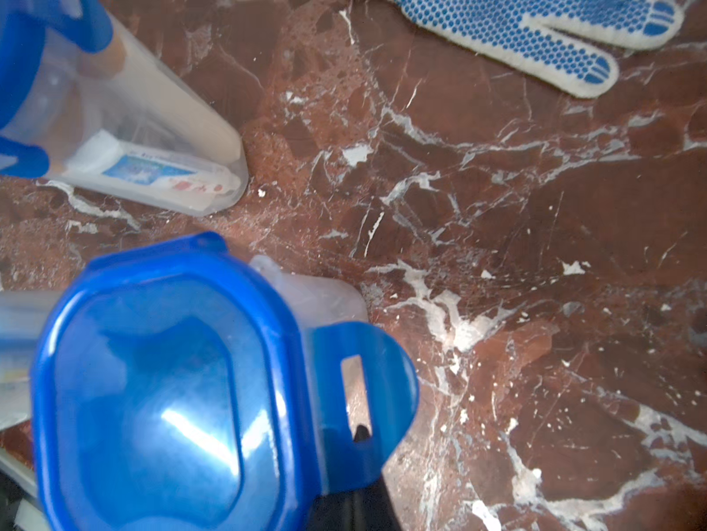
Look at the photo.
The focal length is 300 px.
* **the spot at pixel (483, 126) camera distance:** 20.2 cm.
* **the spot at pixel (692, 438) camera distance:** 17.2 cm.
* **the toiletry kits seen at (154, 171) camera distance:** 16.1 cm.
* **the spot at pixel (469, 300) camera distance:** 19.8 cm.
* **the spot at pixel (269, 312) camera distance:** 6.8 cm.
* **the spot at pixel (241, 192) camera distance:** 22.8 cm.
